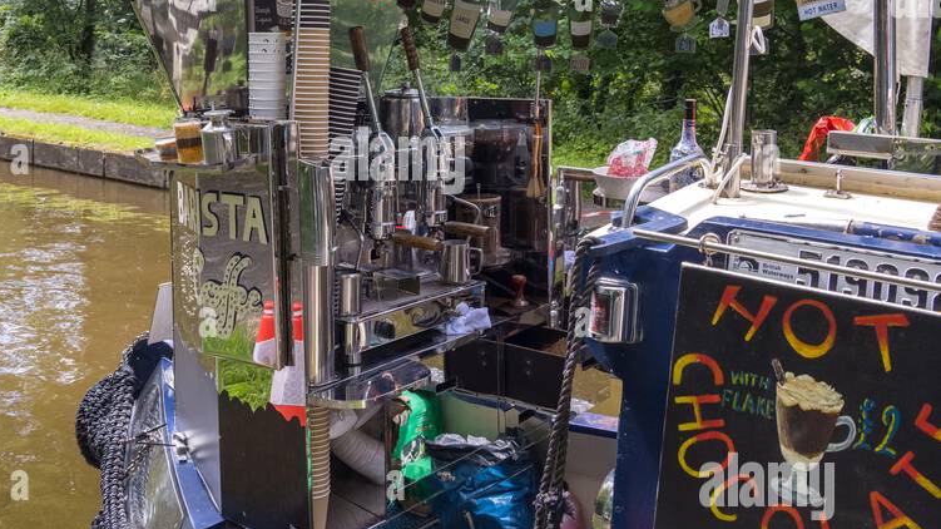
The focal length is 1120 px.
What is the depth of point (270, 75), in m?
3.42
